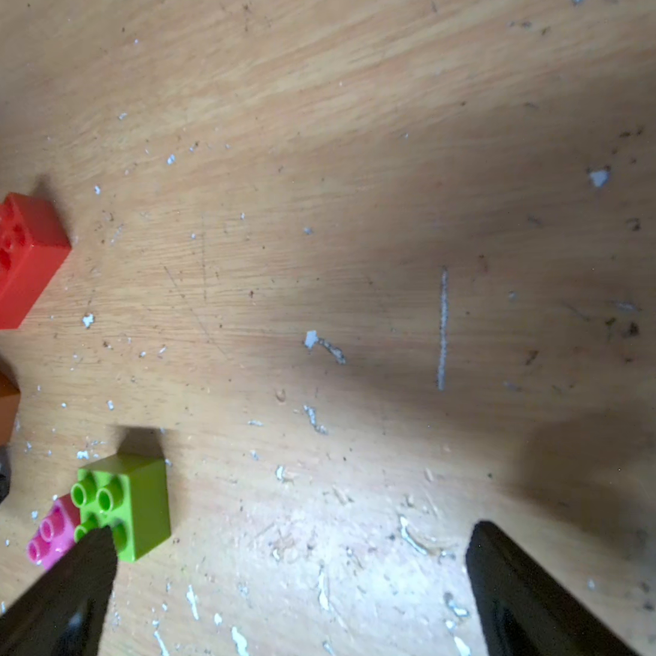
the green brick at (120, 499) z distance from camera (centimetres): 15
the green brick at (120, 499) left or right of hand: left
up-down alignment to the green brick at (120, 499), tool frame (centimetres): down by 4
